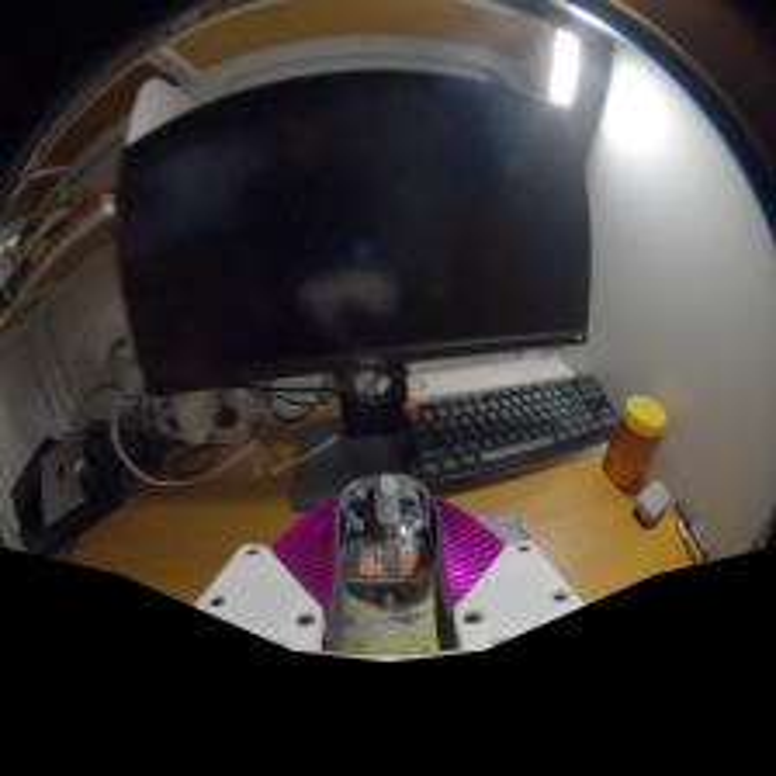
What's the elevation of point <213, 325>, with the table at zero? 9.8 inches
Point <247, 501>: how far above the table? 0.0 inches
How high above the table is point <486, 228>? 12.4 inches
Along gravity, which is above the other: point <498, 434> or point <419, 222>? Point <419, 222>
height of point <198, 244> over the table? 13.1 inches
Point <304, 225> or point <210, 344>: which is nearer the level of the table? Point <210, 344>
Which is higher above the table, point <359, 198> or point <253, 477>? Point <359, 198>
